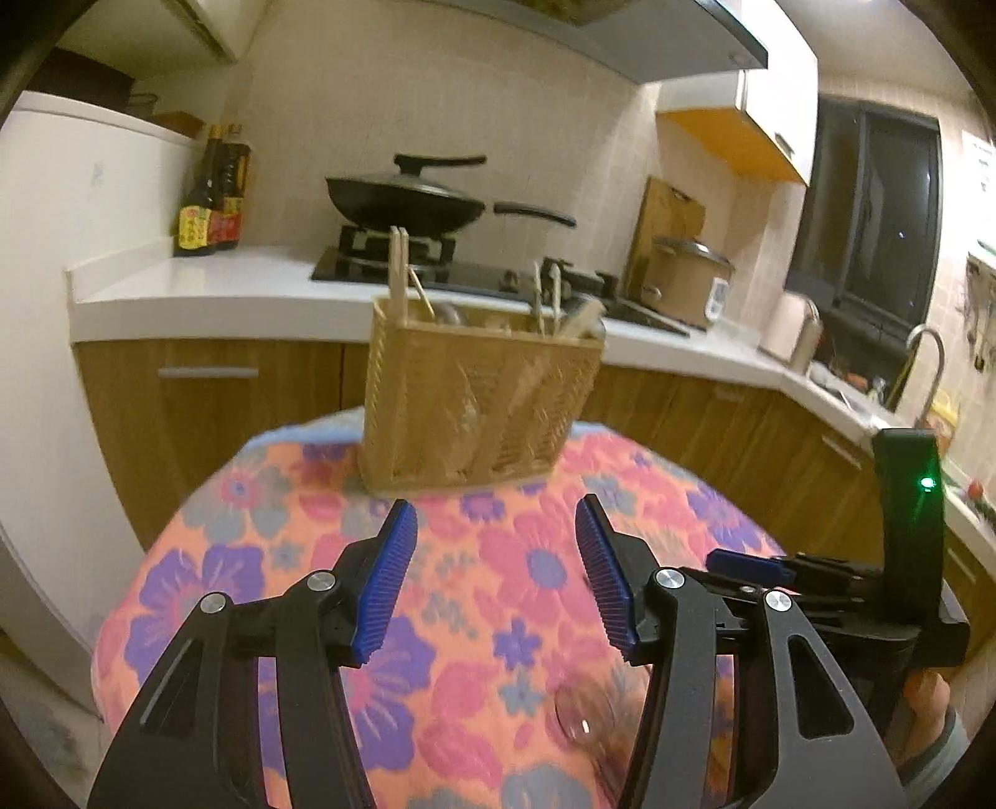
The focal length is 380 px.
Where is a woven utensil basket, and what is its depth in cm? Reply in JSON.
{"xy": [472, 406], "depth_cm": 28.3}
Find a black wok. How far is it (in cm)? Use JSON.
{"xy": [406, 200], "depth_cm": 53.6}
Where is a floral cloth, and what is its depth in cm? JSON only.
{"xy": [496, 621], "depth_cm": 22.1}
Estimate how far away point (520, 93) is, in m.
0.790
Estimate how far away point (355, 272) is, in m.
0.510
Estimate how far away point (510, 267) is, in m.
1.065
